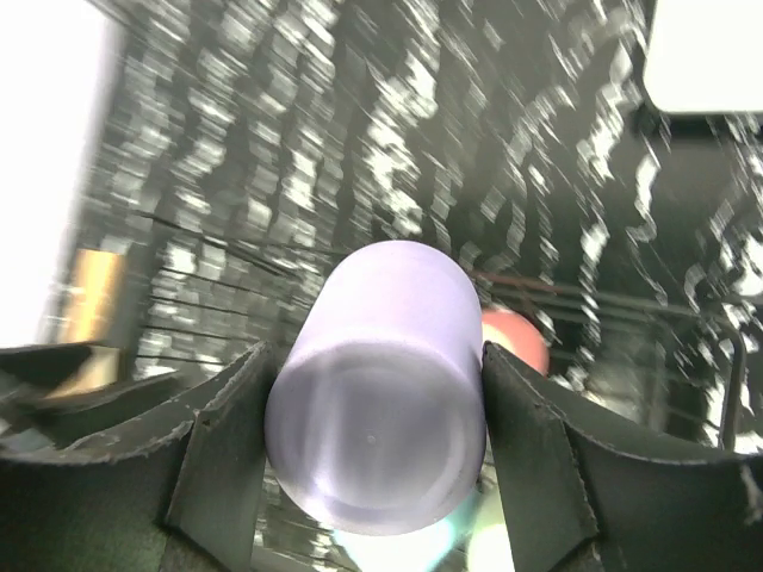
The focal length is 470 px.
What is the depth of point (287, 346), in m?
0.523
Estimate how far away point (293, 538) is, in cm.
48.5
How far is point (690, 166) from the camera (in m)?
0.400
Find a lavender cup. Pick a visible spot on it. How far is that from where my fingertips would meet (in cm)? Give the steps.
Where the fingertips would meet: pixel (380, 351), depth ≈ 14.9 cm
Lavender cup: pixel (374, 414), depth ≈ 12.2 cm
Ahead = object depth - fingertip depth = 12.2 - 14.9 = -2.7 cm
Right of the fingertips ≈ -0.1 cm
Down from the fingertips ≈ 1.3 cm
Total distance = √(ahead² + right² + down²) = √((-2.7)² + (-0.1)² + 1.3²) = 3.0 cm
